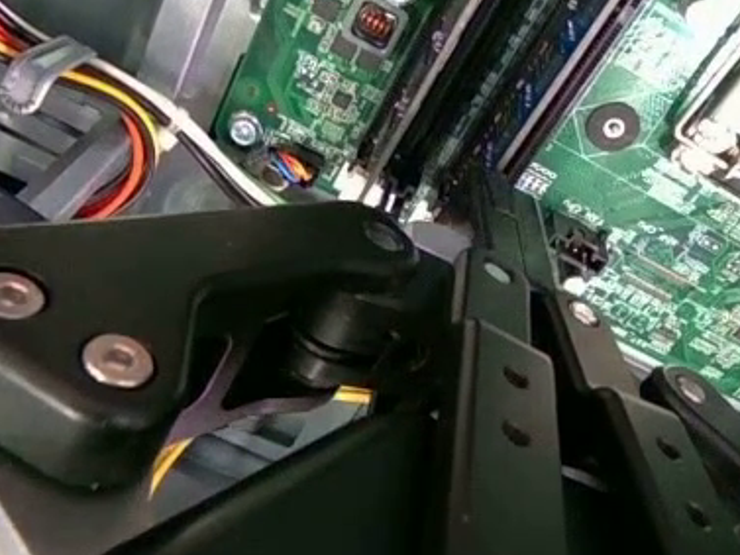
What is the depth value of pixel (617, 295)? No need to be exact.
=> 20 cm
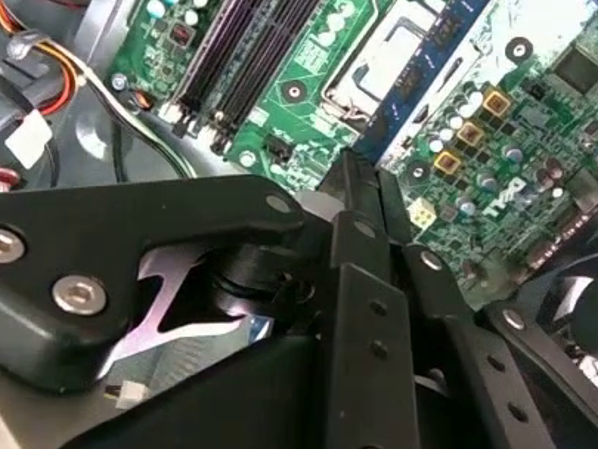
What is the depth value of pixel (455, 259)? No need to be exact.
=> 33 cm
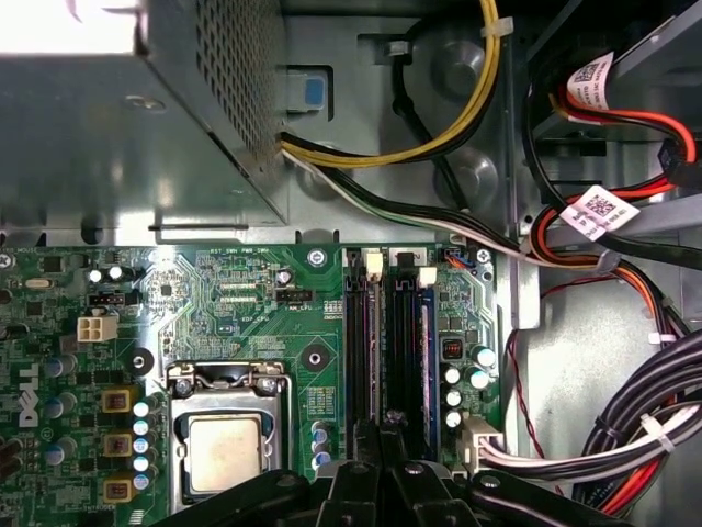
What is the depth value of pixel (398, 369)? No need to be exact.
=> 18 cm
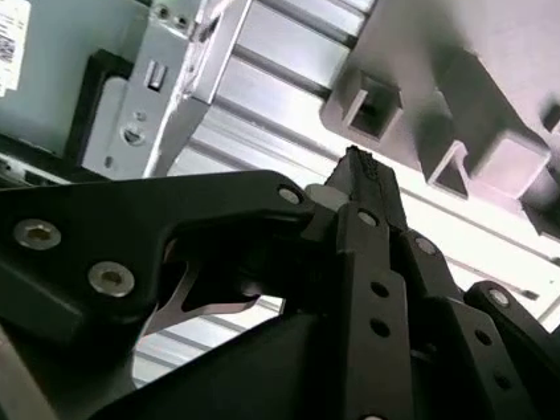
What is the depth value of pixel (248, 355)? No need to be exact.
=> 8 cm
